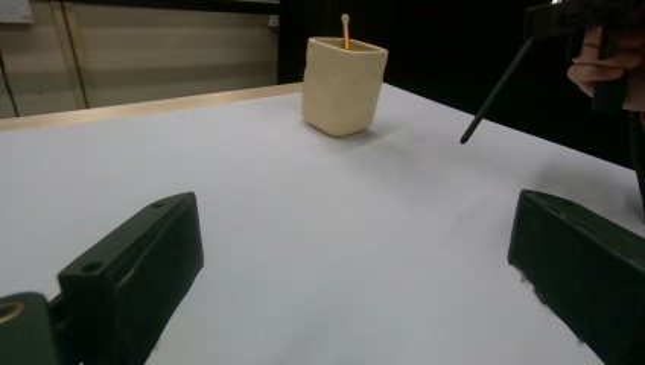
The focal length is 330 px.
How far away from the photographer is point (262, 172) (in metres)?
0.333

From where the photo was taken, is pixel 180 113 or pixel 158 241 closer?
pixel 158 241

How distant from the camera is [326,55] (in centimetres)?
38.5

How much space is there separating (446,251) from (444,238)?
0.018 meters

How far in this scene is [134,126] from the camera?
37.6 cm

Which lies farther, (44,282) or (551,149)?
(551,149)

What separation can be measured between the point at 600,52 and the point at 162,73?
1.519 meters

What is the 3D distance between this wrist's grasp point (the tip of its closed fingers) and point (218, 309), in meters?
0.128

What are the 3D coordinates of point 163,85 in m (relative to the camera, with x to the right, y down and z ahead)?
(-0.700, -0.427, 1.452)

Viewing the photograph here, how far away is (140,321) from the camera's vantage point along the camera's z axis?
6.4cm

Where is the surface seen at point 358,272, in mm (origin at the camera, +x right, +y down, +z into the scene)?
(26, 65, 235)

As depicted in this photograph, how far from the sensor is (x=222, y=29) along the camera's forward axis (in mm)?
1526

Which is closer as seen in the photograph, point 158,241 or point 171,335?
point 158,241

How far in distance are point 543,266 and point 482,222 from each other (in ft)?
0.873

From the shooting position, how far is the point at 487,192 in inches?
14.44

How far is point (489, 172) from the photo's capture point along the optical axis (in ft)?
1.348

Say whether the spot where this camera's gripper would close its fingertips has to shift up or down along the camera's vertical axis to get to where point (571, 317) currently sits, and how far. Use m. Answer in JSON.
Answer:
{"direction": "down", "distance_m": 0.020}

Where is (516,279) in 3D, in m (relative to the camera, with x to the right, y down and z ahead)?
(0.151, 0.075, 0.253)

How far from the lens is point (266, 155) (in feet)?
1.194

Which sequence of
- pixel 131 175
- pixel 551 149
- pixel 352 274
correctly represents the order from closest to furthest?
pixel 352 274, pixel 131 175, pixel 551 149

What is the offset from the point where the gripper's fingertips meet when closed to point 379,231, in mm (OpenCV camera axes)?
(38, 36, 167)

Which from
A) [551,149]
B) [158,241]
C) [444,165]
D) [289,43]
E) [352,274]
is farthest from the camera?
[289,43]

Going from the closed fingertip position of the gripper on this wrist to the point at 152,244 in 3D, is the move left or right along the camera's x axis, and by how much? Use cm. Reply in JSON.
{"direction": "left", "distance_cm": 4.6}

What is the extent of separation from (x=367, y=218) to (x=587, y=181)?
34.3cm

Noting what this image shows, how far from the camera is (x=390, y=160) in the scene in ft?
1.306

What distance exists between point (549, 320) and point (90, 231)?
1.068 feet

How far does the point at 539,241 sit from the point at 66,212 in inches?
11.59
